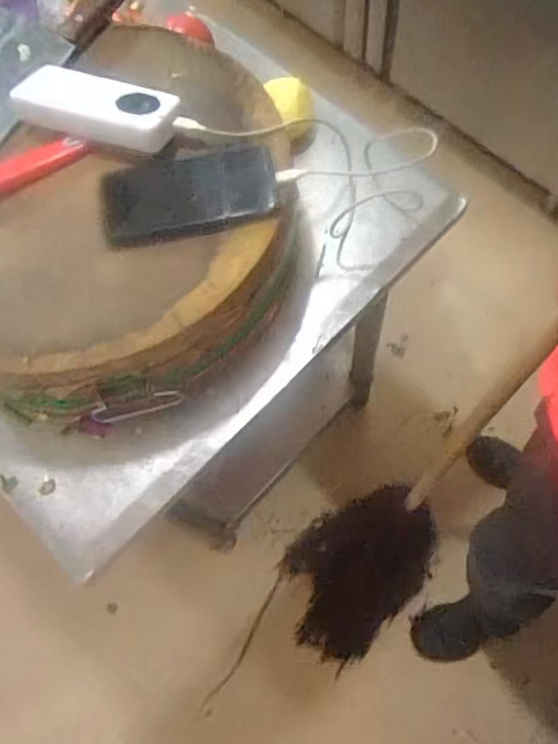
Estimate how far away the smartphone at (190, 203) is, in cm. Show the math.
Edges: (102, 212), (277, 177)
Physical size parallel to the image plane ≈ 16.6 cm
Size in pixels = √((277 − 102)² + (212 − 177)²) = 178 px
Focal length ≈ 580 px
Depth = focal length × physical size ÷ size in pixels = 580 × 16.6 ÷ 178 = 54.1 cm
